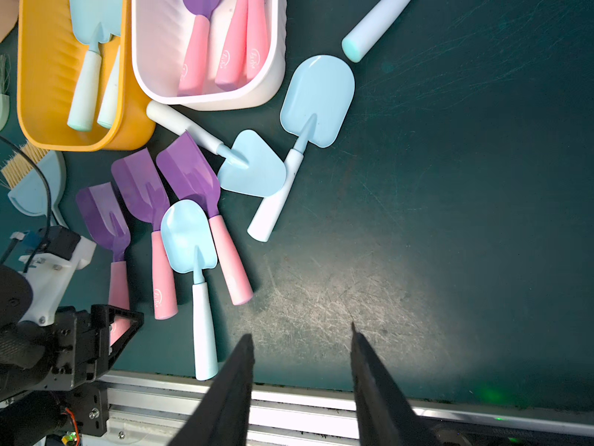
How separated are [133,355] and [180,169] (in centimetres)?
25.9

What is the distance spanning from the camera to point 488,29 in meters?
0.239

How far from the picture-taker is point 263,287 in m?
0.310

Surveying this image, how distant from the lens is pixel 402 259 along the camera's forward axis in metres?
0.270

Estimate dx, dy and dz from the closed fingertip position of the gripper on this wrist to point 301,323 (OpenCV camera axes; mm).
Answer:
(5, 63, 203)

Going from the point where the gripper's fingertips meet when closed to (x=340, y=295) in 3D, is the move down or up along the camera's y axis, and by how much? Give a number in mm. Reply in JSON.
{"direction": "down", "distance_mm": 29}

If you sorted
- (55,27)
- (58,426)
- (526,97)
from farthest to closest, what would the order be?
(58,426) → (55,27) → (526,97)

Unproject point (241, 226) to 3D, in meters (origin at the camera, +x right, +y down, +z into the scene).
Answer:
(-0.069, 0.003, 0.312)

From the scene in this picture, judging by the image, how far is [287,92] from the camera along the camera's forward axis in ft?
0.900

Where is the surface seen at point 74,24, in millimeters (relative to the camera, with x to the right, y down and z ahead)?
(-318, -263, 343)

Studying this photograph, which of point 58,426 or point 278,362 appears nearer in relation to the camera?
point 278,362

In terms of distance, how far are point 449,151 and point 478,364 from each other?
0.667ft

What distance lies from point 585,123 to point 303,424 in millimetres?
408

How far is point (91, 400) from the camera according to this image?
1.226ft

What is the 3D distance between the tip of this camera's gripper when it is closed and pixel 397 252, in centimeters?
20.5

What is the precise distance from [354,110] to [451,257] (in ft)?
0.583

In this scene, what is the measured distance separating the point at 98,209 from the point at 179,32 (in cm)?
24.3

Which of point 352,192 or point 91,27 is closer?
point 352,192

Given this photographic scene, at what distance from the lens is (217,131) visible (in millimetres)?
313

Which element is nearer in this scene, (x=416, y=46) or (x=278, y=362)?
(x=416, y=46)

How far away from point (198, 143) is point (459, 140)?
292 mm

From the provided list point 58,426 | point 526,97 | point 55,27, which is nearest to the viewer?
point 526,97

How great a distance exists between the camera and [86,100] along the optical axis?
331 millimetres

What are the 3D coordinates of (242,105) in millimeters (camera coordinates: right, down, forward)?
(-60, -123, 274)

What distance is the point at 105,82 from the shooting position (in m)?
0.349

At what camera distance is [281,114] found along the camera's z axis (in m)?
0.281

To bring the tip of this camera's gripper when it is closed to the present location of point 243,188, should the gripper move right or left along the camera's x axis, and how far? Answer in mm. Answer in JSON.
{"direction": "left", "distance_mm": 63}
